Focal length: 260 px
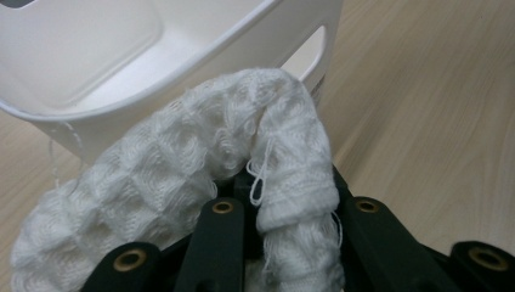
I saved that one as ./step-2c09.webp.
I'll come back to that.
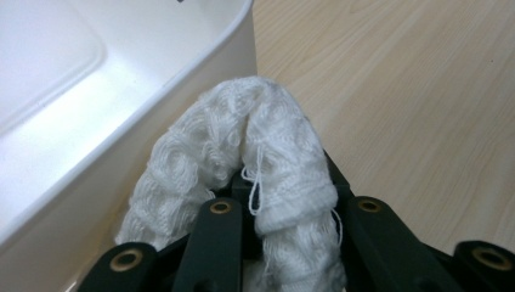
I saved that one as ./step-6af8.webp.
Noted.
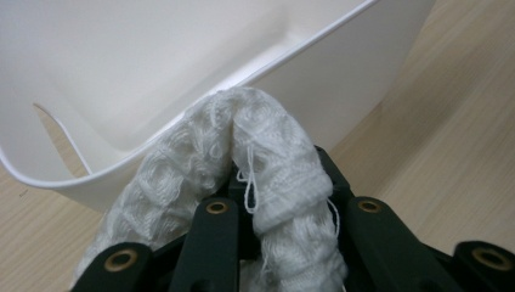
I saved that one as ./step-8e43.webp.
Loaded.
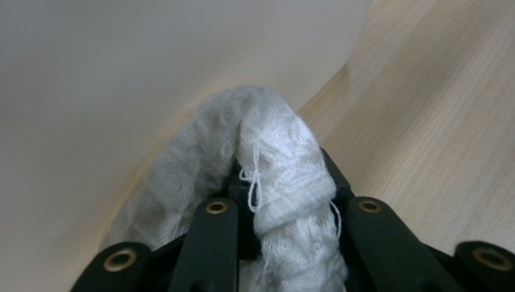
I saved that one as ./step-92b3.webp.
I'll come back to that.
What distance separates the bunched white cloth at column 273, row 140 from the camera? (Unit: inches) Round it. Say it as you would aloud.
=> three inches
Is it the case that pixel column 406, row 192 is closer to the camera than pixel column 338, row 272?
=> no
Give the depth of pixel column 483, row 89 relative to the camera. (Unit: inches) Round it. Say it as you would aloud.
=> six inches
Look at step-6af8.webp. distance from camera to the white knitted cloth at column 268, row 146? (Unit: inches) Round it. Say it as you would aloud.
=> three inches
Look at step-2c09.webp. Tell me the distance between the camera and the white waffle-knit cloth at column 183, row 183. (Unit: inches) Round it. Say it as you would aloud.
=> three inches
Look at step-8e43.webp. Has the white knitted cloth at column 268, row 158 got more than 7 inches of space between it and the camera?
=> no
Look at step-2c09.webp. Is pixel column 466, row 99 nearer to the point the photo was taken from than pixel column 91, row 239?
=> no
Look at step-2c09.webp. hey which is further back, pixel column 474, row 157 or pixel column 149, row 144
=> pixel column 474, row 157
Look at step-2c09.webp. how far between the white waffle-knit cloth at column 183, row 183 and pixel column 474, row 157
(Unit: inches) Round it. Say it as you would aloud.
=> nine inches
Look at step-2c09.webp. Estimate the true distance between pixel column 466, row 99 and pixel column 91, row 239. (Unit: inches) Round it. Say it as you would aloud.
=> twelve inches
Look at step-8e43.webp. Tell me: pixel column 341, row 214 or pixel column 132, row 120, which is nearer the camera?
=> pixel column 341, row 214
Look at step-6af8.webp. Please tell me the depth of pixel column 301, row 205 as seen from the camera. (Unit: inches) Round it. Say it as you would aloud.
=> three inches
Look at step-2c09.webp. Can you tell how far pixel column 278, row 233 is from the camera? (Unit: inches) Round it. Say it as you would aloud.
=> three inches
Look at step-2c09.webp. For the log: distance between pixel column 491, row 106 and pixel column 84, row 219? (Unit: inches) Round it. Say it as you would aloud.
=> twelve inches
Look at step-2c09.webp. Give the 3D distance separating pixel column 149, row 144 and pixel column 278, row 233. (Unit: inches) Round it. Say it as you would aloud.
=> two inches
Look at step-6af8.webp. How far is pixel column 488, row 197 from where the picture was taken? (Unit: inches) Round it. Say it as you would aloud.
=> eight inches
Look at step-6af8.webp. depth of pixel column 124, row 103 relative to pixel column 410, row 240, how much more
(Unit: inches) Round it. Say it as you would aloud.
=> eight inches
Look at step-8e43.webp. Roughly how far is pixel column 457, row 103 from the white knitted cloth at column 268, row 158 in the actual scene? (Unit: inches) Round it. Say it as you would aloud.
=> ten inches
